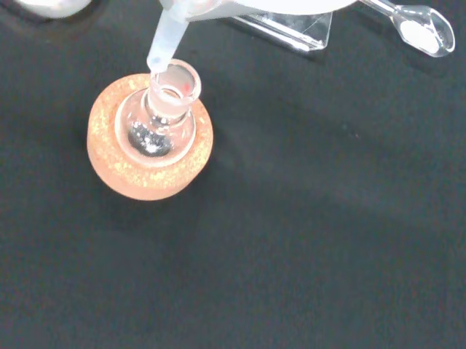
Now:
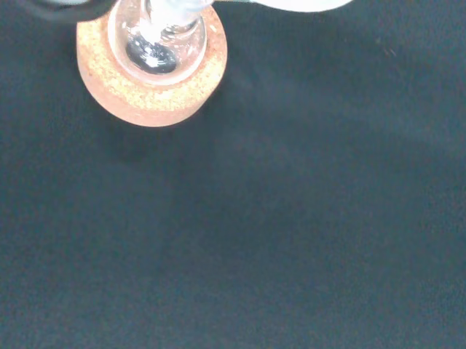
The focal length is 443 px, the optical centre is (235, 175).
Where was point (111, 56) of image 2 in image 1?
[116, 144]
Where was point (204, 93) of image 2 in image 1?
[192, 173]
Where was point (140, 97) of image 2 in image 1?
[138, 177]
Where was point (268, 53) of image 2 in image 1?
[249, 137]
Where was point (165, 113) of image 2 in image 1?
[158, 190]
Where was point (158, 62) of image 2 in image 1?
[155, 149]
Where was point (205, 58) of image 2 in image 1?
[194, 144]
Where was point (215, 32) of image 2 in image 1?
[203, 123]
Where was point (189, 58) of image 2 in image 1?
[181, 144]
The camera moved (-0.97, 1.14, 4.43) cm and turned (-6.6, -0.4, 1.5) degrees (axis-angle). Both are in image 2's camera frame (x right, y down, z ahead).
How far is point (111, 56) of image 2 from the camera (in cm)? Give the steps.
Match in image 1: (116, 144)
Lens distortion: small
Corrected for the turn = (116, 144) rotated by (6.6, 0.4, -1.5) degrees = (116, 95)
Disparity in y = 95 − 56 = 39 px
Pixels from centre = 95 − 175 = -80 px
Depth = (focal length × move down − pixels from centre × move ahead) / disparity = (443 × 1.14 − (-80) × 4.43) / 39 = (505.02 − (-354.4)) / 39 = 859.42 / 39 = 22.0 cm
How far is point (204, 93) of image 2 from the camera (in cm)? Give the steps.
Match in image 1: (192, 173)
Lens distortion: small
Corrected for the turn = (192, 173) rotated by (6.6, 0.4, -1.5) degrees = (194, 123)
Disparity in y = 123 − 93 = 30 px
Pixels from centre = 123 − 175 = -52 px
Depth = (focal length × move down − pixels from centre × move ahead) / disparity = (443 × 1.14 − (-52) × 4.43) / 30 = (505.02 − (-230.36)) / 30 = 735.38 / 30 = 24.5 cm
